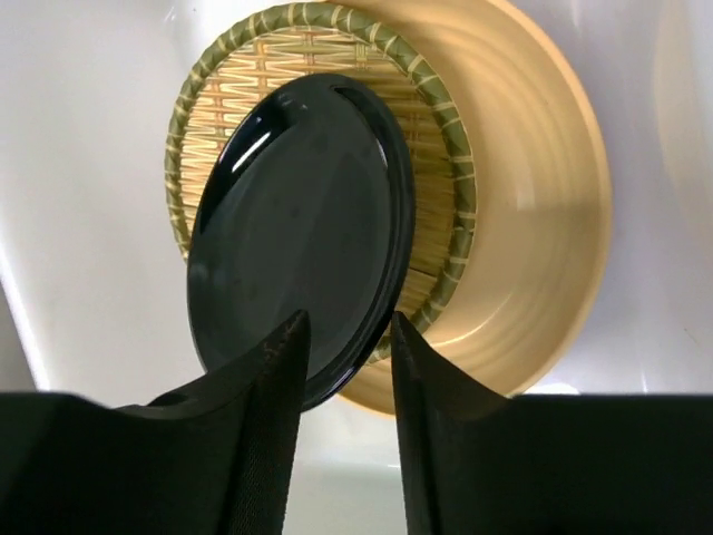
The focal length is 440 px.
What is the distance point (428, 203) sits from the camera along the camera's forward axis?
18.6 cm

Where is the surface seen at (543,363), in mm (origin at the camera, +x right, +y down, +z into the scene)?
(68, 39, 168)

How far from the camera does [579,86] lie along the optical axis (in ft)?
0.47

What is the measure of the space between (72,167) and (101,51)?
73mm

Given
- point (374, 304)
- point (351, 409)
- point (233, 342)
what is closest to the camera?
point (374, 304)

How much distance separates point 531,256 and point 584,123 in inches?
2.16

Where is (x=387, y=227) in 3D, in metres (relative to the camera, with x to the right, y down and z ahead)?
(0.007, -0.012, 0.150)

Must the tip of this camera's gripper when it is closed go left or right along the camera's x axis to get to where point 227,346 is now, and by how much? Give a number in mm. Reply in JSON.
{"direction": "left", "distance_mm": 56}

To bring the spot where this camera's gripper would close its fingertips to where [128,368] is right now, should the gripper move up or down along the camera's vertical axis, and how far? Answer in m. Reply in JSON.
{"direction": "down", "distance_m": 0.042}

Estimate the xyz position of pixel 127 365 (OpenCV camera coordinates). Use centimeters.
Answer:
(-14.0, 5.9, 25.4)

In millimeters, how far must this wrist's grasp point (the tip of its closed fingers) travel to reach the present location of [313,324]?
23

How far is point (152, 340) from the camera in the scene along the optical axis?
10.52 inches

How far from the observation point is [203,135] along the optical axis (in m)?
0.23

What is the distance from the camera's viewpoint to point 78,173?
24.2cm

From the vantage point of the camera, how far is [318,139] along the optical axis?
0.17 meters

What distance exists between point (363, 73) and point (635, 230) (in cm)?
13.1

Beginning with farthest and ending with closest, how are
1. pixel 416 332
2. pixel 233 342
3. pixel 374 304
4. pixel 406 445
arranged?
pixel 233 342 → pixel 374 304 → pixel 416 332 → pixel 406 445

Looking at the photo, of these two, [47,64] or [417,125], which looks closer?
[417,125]

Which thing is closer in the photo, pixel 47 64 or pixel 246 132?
pixel 246 132

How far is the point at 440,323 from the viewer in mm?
204

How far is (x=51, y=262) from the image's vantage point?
0.23 metres

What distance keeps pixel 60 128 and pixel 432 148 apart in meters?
0.21

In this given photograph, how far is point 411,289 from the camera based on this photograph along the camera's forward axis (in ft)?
0.65

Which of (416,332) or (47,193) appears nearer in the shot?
(416,332)

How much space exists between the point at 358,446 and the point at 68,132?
0.26 metres

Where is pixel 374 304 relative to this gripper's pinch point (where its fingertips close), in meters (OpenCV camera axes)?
(0.009, -0.005, 0.001)

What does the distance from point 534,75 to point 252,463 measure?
0.493ft
